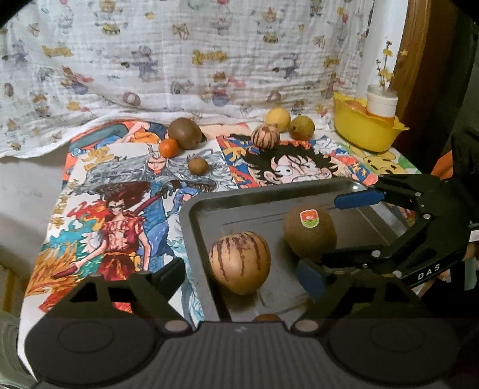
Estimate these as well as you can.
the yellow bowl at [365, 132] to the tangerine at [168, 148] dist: 43 centimeters.
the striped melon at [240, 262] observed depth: 17 centimeters.
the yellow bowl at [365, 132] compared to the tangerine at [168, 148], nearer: The tangerine.
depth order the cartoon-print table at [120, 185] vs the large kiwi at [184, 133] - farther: The large kiwi.
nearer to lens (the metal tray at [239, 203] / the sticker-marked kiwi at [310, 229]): The sticker-marked kiwi.
